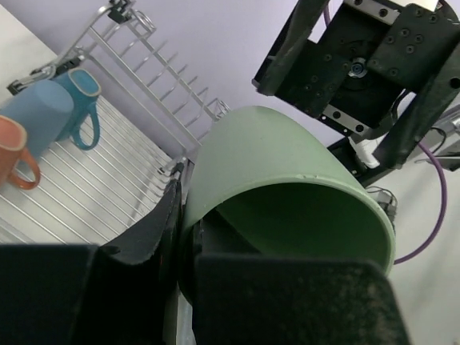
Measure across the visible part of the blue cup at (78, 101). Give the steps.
Real size ≈ 12.8 cm
Endpoints: (76, 69), (81, 148)
Size in pixels = √((81 − 76)² + (148 − 69)²) = 79 px
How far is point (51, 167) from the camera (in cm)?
51.9
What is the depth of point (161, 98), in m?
0.785
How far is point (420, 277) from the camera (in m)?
1.225
